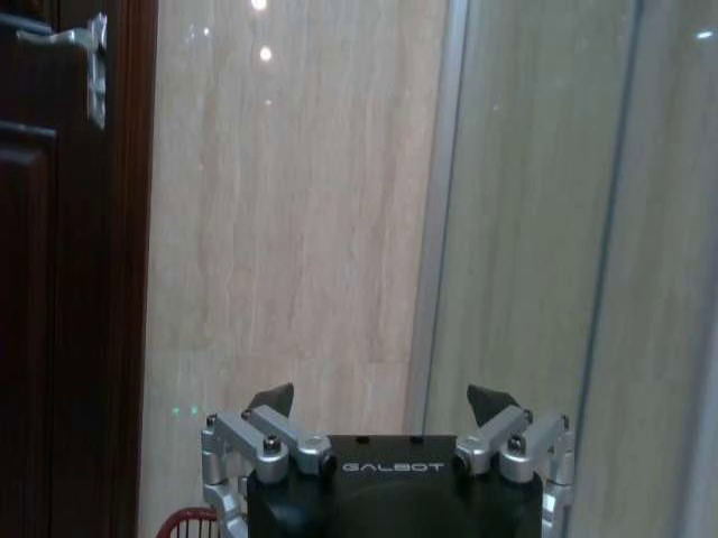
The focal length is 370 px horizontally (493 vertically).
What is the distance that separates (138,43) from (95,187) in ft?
0.775

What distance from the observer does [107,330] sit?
607 millimetres

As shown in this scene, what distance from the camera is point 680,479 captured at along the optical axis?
32.3 cm

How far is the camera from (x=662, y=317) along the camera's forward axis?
1.105 ft

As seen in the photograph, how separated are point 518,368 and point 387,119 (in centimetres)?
41.6

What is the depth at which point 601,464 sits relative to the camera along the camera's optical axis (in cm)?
37.4

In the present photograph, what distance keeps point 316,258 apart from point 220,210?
18.4 centimetres

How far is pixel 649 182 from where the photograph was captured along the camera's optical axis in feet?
1.144

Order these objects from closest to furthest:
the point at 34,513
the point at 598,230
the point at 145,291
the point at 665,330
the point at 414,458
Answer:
the point at 414,458 < the point at 665,330 < the point at 598,230 < the point at 145,291 < the point at 34,513

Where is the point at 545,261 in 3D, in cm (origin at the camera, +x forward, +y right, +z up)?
(46.7, 23.5, 1.3)

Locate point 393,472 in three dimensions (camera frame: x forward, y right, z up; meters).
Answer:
(0.128, 0.011, -0.052)

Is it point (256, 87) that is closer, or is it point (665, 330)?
point (665, 330)

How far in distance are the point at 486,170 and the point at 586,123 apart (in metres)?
0.205

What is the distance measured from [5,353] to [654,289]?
39.83 inches

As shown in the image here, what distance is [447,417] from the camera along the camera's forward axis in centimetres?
69.6

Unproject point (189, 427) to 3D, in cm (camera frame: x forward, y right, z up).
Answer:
(66.6, -32.0, -21.0)

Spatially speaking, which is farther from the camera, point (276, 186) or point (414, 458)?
point (276, 186)

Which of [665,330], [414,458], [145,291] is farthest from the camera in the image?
[145,291]

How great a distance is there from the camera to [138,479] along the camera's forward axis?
25.38 inches

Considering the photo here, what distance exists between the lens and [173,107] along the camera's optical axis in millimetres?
613

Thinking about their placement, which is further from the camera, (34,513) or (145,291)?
(34,513)

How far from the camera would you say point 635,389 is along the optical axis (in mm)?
352

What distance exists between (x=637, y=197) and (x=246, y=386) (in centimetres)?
62.8
